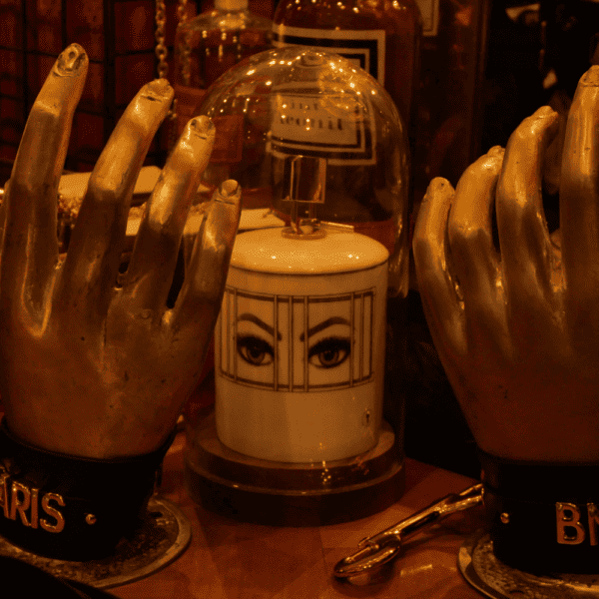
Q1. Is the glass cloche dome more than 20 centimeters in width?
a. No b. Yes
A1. a

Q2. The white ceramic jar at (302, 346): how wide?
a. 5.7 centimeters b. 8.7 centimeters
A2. b

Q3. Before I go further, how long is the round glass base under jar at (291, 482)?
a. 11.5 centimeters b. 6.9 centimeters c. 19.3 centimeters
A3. a

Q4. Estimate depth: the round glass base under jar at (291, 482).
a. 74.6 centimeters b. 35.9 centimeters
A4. a

